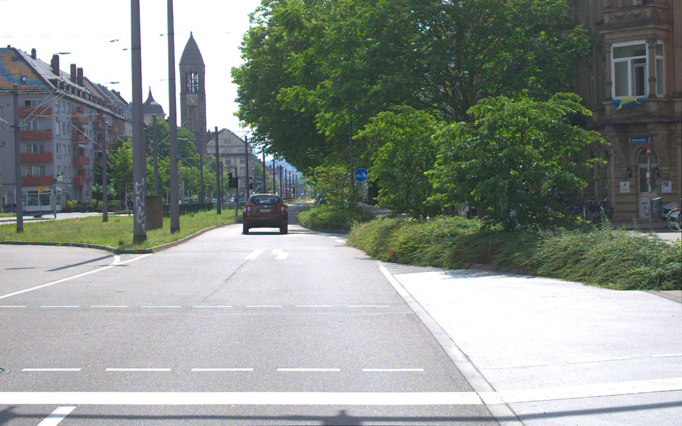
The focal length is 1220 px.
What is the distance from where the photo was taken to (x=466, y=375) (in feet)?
32.6

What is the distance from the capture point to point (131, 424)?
7.82 metres

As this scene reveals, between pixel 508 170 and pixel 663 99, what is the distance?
94.1 feet

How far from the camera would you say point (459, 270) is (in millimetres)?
22967

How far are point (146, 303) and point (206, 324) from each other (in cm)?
311

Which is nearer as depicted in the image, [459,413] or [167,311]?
[459,413]

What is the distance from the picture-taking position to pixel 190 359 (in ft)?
35.5

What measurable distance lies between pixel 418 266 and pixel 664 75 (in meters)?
28.4

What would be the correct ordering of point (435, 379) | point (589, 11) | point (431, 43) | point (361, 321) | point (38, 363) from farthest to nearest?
1. point (589, 11)
2. point (431, 43)
3. point (361, 321)
4. point (38, 363)
5. point (435, 379)

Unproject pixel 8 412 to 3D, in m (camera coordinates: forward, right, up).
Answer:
(8.32, -2.26, -1.38)

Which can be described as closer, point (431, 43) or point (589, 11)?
point (431, 43)

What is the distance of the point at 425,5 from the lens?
5127cm

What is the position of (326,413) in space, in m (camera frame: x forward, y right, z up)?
(8.27, -0.09, -1.38)

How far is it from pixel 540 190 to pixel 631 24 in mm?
28998

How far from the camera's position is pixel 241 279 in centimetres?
2189

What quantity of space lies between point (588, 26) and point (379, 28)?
31.3 ft

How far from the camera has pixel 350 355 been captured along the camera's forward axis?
1101 cm

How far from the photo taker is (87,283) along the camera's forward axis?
792 inches

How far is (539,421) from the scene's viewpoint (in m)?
7.90

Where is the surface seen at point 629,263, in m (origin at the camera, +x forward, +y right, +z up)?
(17.45, 4.16, -0.78)

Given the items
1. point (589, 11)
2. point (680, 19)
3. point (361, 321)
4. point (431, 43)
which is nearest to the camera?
point (361, 321)

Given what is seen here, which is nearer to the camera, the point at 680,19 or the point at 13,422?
the point at 13,422

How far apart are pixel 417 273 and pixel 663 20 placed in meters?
30.4
